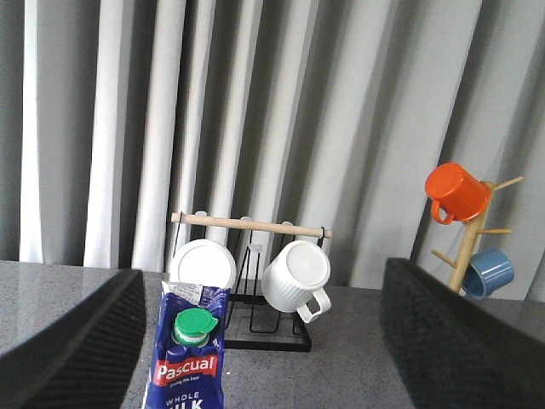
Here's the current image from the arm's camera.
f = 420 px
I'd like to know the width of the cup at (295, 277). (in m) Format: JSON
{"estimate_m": 0.103}
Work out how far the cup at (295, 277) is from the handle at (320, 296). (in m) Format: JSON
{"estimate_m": 0.044}
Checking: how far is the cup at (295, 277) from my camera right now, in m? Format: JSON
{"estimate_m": 0.586}
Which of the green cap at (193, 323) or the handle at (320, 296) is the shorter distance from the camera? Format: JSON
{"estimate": "green cap"}
